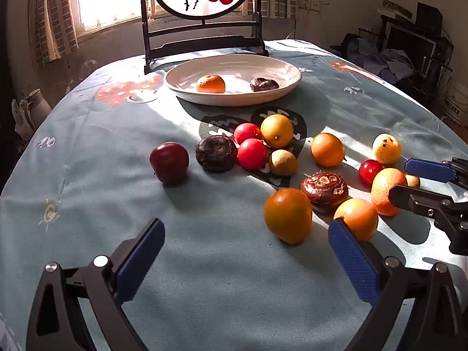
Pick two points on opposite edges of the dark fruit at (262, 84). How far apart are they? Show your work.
Physical span ≈ 4.2 cm
Opposite edges: (250, 86), (276, 82)
Span in the image = √((276 − 250)² + (86 − 82)²) = 26 px
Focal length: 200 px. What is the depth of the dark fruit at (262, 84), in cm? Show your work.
Depth = focal length × physical span ÷ span in the image = 200 × 4.2 ÷ 26 = 32.3 cm
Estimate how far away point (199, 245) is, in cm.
14.7
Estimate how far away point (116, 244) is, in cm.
13.8
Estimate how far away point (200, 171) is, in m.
0.207
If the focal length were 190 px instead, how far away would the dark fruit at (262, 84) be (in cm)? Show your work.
Depth = focal length × physical span ÷ span in the image = 190 × 4.2 ÷ 26 = 30.7 cm
